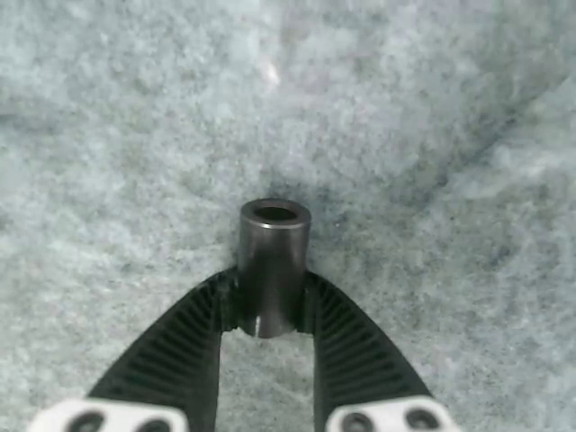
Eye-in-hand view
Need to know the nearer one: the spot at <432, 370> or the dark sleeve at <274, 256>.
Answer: dark sleeve at <274, 256>
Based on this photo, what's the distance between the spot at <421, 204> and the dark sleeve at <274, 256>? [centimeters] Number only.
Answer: 4.8
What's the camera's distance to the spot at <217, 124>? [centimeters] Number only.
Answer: 11.1
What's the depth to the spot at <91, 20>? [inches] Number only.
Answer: 4.1
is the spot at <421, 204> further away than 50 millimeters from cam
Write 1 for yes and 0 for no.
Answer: 1
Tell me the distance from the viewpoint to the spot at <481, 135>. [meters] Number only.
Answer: 0.115
